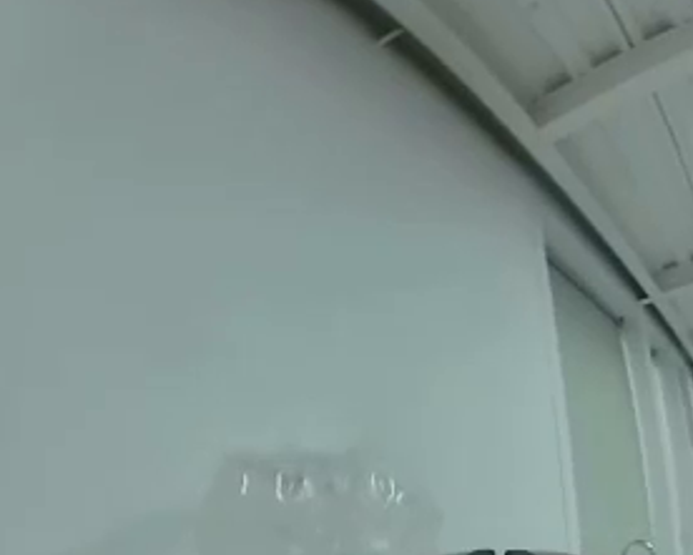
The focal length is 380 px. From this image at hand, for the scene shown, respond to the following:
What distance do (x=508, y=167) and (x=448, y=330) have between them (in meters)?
1.097

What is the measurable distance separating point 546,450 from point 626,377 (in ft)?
6.029

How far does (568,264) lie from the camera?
2.022 m

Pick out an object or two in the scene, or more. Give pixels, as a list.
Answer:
- bottle (307, 523)

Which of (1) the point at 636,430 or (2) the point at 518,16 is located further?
(1) the point at 636,430

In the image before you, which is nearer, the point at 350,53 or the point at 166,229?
the point at 166,229

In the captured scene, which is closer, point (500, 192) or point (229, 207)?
point (229, 207)

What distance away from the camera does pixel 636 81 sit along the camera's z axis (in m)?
1.168

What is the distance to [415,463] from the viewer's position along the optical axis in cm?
73.3

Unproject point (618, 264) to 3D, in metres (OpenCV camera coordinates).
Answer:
(1.866, -0.175, 2.231)

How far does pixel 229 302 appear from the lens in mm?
693

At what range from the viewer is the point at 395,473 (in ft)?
2.282

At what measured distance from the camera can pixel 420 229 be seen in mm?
1089

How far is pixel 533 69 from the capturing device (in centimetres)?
146.9

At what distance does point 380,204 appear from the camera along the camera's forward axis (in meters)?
1.033

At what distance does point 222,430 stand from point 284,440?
4.11 inches

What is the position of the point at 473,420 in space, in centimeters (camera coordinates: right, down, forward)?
(30.7, 36.3, 88.4)

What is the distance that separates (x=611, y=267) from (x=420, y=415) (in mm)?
2065
